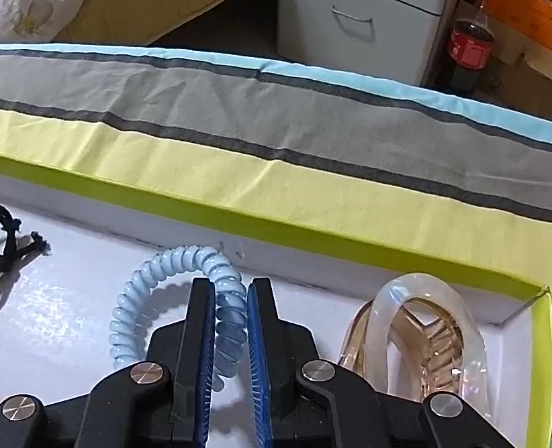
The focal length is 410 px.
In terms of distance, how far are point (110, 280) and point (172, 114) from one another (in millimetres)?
95

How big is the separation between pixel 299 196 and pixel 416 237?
54mm

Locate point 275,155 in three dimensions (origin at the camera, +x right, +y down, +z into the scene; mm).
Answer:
(0, -32, 190)

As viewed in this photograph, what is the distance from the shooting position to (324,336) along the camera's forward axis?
0.470 feet

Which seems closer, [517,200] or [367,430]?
[367,430]

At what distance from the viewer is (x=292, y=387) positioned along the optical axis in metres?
0.08

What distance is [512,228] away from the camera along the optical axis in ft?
0.57

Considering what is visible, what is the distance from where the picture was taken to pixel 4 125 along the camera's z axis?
7.60 inches

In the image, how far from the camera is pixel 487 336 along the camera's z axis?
0.14m

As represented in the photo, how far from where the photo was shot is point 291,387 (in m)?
0.08

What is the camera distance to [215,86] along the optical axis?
0.21 m

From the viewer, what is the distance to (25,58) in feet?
0.74

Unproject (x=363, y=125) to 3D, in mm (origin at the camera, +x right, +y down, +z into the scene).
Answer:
(45, -49, 202)

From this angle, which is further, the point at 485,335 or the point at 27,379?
the point at 485,335

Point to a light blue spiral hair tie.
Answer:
[156,275]

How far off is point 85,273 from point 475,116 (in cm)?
21.5

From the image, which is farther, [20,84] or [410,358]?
[20,84]

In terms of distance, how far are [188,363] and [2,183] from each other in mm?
131

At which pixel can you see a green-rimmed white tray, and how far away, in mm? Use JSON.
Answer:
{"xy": [230, 225], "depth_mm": 138}
